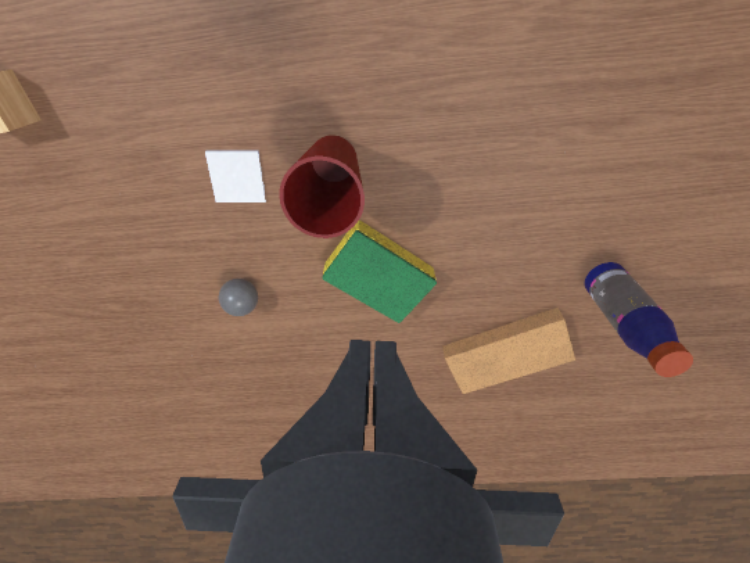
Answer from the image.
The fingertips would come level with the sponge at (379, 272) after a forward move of 272 millimetres.
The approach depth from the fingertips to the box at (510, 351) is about 283 millimetres.
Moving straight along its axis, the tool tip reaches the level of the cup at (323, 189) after 279 millimetres.
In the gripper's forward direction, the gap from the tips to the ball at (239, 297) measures 265 millimetres.
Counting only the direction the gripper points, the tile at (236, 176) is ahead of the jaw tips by 298 millimetres.
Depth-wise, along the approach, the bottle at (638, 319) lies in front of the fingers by 211 millimetres.
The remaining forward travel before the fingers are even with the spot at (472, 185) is 304 millimetres.
